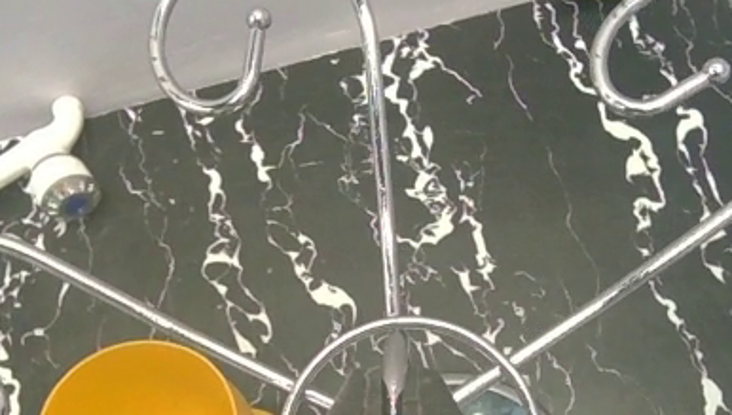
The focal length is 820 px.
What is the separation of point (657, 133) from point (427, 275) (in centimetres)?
18.1

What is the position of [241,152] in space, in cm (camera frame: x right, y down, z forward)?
(-8.4, -3.7, 57.2)

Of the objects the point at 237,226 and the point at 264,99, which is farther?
the point at 264,99

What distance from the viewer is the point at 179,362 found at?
0.357 meters

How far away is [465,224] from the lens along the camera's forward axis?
0.532 metres

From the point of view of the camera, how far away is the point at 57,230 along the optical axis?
22.27 inches

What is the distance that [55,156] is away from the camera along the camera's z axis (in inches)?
21.86

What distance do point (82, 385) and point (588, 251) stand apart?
1.027 ft

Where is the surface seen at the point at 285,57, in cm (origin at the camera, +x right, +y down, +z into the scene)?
(-5.6, -10.4, 59.1)

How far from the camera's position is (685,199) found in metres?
0.522

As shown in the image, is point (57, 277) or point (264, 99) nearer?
point (57, 277)

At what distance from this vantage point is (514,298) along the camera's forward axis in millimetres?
509

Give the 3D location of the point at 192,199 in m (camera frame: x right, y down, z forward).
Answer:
(-0.116, -0.004, 0.563)

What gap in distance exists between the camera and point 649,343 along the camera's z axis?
1.600 ft

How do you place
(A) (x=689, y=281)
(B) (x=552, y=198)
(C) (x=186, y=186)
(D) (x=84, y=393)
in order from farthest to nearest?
(C) (x=186, y=186), (B) (x=552, y=198), (A) (x=689, y=281), (D) (x=84, y=393)

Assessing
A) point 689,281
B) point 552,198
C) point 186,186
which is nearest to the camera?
point 689,281

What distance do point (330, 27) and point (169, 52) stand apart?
110 millimetres

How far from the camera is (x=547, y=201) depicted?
532mm

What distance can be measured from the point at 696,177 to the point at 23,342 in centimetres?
44.9

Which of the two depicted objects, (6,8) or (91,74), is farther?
(91,74)

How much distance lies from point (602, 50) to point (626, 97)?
0.037m

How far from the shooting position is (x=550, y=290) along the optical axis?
20.02 inches

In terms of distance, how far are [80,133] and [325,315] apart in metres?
0.224
